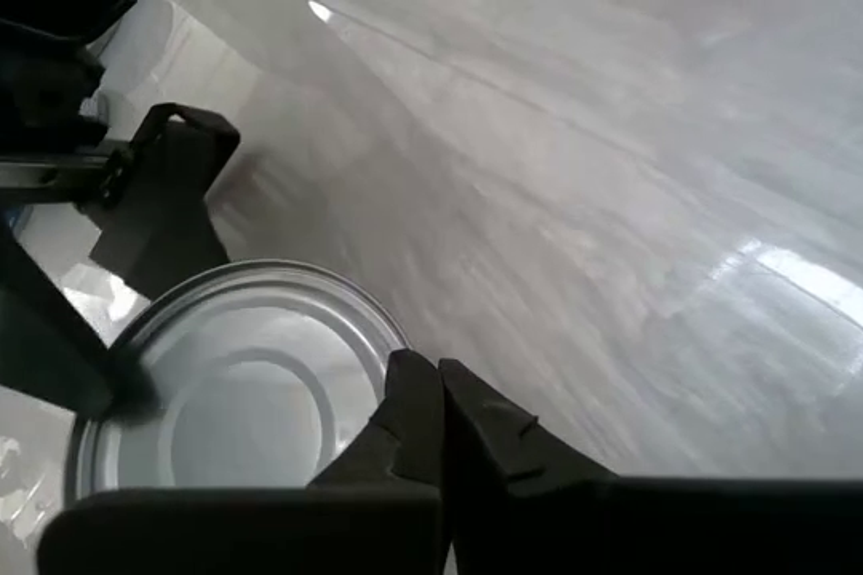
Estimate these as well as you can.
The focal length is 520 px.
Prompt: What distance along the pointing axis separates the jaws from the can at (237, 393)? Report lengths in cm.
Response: Around 1.1 cm to go.

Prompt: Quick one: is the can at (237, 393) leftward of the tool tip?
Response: Yep.

